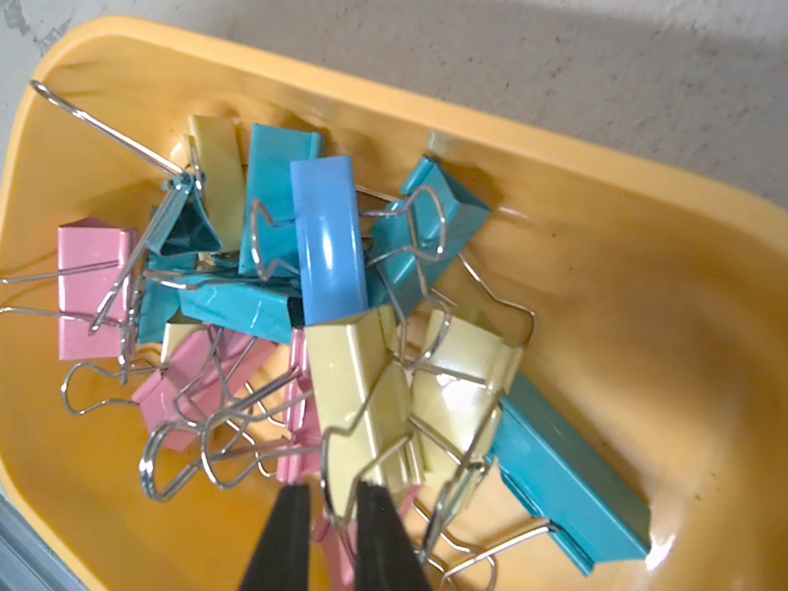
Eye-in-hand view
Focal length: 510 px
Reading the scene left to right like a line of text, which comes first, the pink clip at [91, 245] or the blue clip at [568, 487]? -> the pink clip
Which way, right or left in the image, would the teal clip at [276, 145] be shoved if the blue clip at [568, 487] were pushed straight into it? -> left
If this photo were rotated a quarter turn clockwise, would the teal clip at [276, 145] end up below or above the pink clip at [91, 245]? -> below
